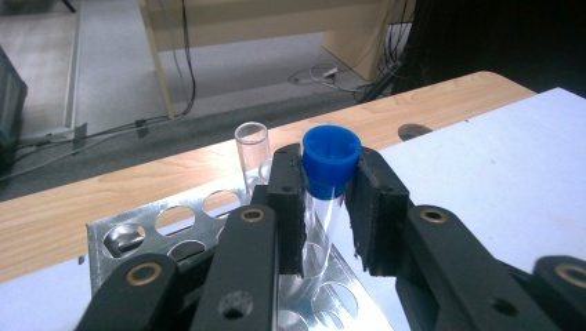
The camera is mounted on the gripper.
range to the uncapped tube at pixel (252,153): 12.7 cm.
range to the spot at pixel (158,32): 121.3 cm.
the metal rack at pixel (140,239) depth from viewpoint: 13.8 cm.
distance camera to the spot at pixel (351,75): 188.1 cm.
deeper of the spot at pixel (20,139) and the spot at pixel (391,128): The spot at pixel (20,139).
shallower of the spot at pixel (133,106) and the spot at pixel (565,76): The spot at pixel (565,76).
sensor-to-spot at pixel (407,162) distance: 29.7 cm.
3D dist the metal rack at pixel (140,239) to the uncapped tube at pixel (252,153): 6.7 cm.
